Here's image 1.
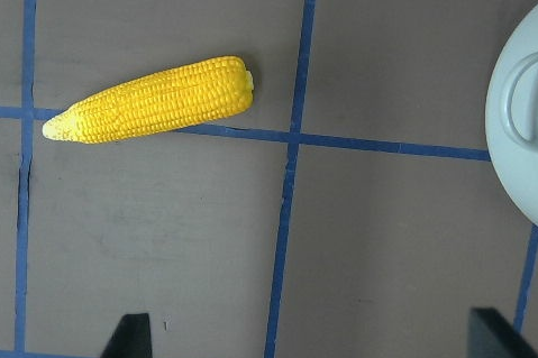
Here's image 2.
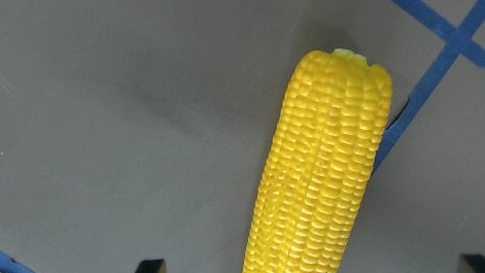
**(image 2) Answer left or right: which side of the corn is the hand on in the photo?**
left

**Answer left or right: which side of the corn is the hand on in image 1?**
right

